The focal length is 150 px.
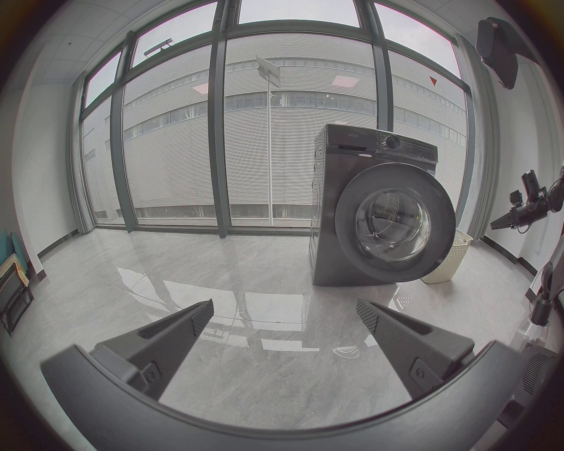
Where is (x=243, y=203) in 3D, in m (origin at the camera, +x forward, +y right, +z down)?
(1.450, -0.368, -0.204)

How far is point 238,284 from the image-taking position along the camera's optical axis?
2.818 ft

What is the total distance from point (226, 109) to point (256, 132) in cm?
37.0

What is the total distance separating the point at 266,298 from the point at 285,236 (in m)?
0.741

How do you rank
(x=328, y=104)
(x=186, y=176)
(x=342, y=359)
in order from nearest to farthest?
(x=342, y=359) → (x=328, y=104) → (x=186, y=176)

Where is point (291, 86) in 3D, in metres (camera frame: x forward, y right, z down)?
(1.012, 0.089, -1.172)

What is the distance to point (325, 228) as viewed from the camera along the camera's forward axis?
0.685 m

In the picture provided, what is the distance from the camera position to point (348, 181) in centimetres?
59.5

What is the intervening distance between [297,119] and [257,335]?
150.3 centimetres

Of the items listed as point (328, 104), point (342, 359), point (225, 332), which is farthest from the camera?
point (328, 104)

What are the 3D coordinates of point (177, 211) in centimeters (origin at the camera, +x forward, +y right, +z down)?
(151.3, -116.9, -15.4)

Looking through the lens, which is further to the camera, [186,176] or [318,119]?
[186,176]

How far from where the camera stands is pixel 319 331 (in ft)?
1.912

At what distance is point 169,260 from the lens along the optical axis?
1.039 meters

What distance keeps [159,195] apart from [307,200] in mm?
1633

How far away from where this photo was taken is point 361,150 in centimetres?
53.4

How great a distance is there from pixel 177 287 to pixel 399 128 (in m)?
2.108

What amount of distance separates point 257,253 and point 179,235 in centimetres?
96.1

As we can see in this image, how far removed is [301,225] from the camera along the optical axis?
149.9 cm

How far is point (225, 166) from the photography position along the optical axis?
4.300 ft

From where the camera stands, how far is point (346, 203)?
2.014 ft

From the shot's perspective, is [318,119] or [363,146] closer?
[363,146]

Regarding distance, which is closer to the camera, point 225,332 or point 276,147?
point 225,332
